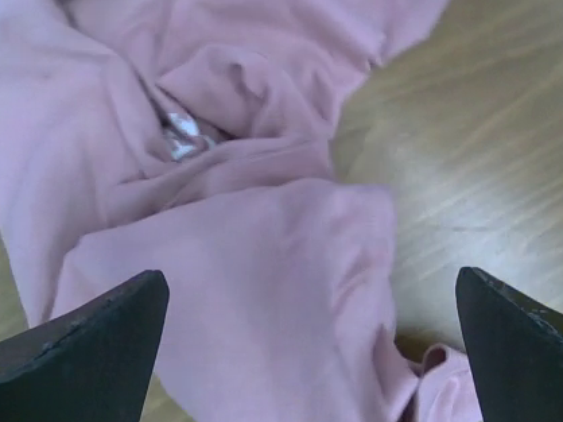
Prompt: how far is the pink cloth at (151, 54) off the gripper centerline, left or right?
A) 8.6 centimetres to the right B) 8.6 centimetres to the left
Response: B)

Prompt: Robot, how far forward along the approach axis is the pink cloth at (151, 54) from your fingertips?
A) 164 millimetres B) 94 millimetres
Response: A)

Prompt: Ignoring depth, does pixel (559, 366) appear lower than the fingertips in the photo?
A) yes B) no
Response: A)

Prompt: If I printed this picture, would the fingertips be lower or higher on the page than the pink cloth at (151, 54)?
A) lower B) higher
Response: A)

